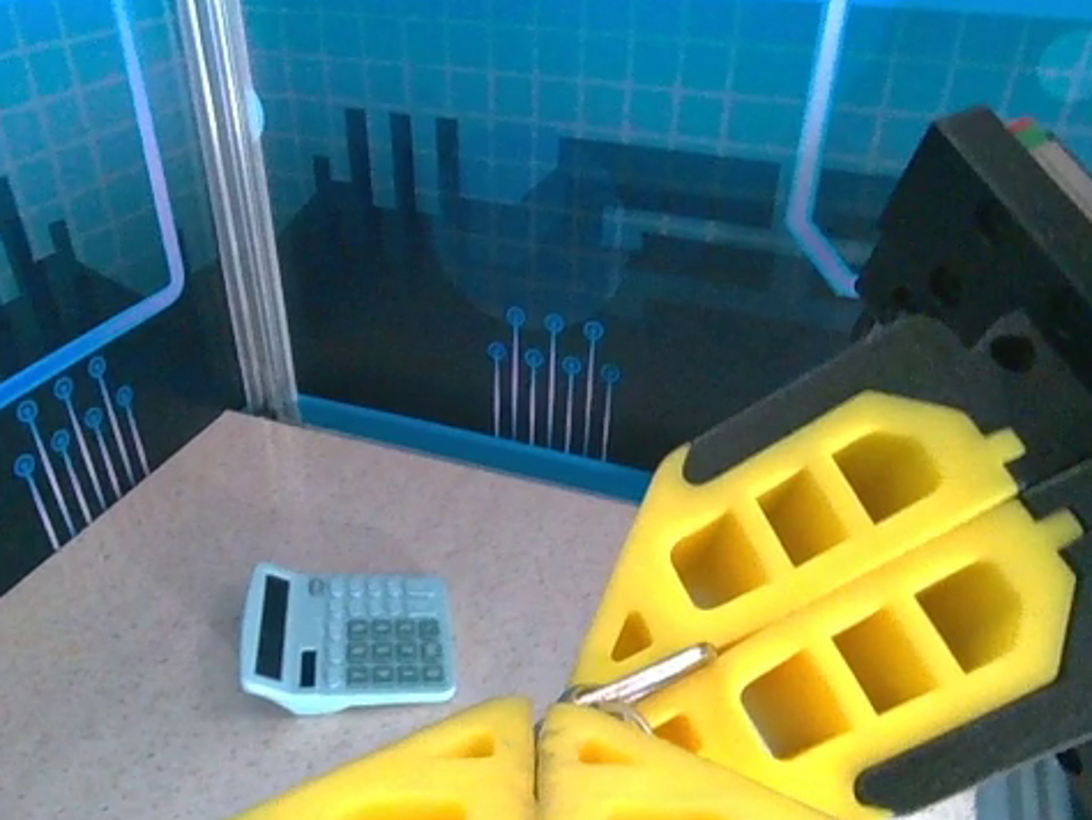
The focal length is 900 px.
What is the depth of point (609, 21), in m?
0.650
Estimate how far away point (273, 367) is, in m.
0.923
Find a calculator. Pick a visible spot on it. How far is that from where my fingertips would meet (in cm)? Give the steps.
Where the fingertips would meet: pixel (534, 754), depth ≈ 9.3 cm
Calculator: pixel (330, 643), depth ≈ 62.1 cm
Ahead = object depth - fingertip depth = 62.1 - 9.3 = 52.8 cm
Right of the fingertips ≈ -13.4 cm
Down from the fingertips ≈ 11.8 cm
Total distance = √(ahead² + right² + down²) = √(52.8² + (-13.4)² + 11.8²) = 55.7 cm
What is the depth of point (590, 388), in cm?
82.3
